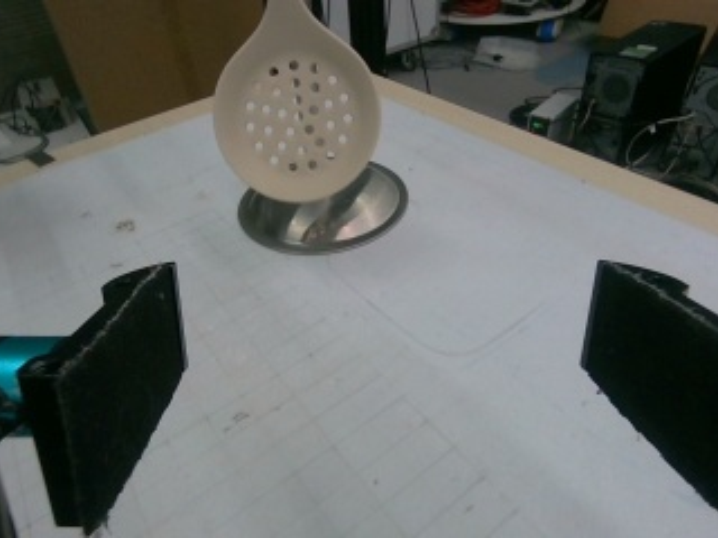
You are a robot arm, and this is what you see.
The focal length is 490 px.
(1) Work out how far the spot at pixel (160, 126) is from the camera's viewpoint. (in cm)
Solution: 61.6cm
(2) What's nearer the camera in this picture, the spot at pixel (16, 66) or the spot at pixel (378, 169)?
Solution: the spot at pixel (378, 169)
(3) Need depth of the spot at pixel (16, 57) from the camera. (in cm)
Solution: 207.4cm
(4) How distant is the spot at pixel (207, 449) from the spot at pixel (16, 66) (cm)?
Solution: 255.0cm
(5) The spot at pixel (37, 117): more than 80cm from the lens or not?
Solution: yep
